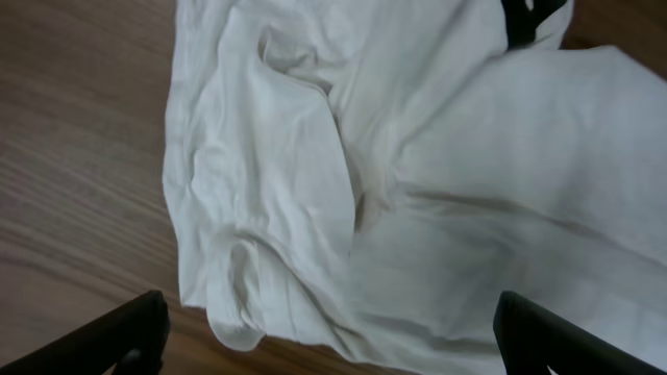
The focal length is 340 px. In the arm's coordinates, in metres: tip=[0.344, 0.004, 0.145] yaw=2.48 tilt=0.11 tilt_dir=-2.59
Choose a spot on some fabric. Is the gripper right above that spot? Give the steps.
Fabric: at (415, 170)
Spot straight below the gripper: (325, 158)
Gap right in the picture: about 0.066 m
Gap up in the picture: about -0.010 m
Picture right, in the arm's axes = (cos(yaw), sin(yaw)) = (cos(2.48), sin(2.48)) = (-0.789, 0.614)
Picture up, in the arm's axes = (-sin(yaw), cos(yaw)) = (-0.614, -0.789)
Move = gap right * picture right + gap up * picture up = 0.066 * (-0.789, 0.614) + (-0.010) * (-0.614, -0.789) = (-0.046, 0.048) m
Goal = tip + move = (0.344, 0.004) + (-0.046, 0.048) = (0.298, 0.052) m
Length of the move = sqrt((-0.046)^2 + 0.048^2) = 0.066 m
Lined up (within 0.02 m)? 0.066 >= 0.02, so no
